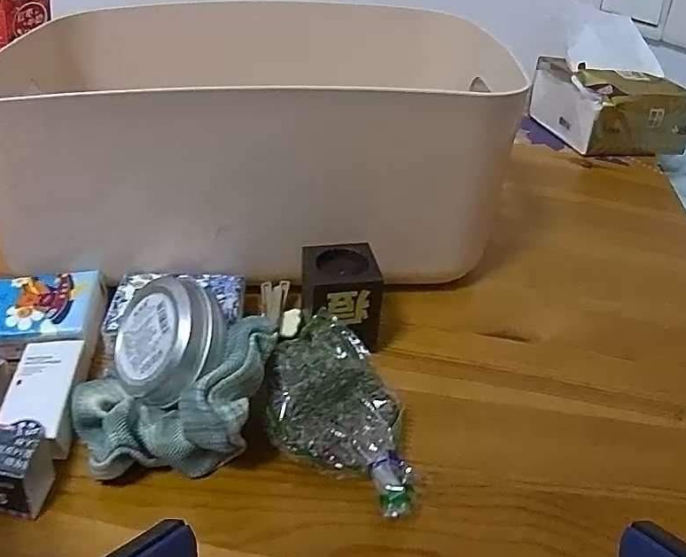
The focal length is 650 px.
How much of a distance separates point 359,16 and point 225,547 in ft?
1.23

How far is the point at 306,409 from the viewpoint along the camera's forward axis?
0.851 feet

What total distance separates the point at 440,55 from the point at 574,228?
0.517ft

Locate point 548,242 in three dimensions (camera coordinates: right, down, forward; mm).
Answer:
(136, -26, 429)

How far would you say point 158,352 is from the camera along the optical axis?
25.4 centimetres

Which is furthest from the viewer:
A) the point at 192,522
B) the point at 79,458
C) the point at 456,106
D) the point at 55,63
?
the point at 55,63

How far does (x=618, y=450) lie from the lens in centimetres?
27.9

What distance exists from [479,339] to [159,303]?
0.544 feet

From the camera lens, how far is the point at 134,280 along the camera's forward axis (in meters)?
0.33

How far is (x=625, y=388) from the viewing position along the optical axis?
314mm

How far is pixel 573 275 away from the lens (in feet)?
1.31

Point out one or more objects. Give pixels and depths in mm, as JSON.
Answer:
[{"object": "tissue box", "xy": [610, 111], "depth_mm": 537}, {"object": "dark wooden cube", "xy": [344, 292], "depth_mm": 299}, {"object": "beige plastic bin", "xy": [237, 168], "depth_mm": 304}, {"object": "green cloth", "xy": [175, 416], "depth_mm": 251}, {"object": "round tin", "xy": [167, 328], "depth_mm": 256}]

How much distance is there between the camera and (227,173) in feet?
1.00

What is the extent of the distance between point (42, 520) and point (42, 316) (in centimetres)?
10.6

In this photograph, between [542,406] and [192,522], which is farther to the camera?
[542,406]

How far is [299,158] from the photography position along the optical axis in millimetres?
303

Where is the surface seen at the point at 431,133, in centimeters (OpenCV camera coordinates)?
(4.0, -6.8, 30.1)

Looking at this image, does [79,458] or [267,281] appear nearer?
[79,458]
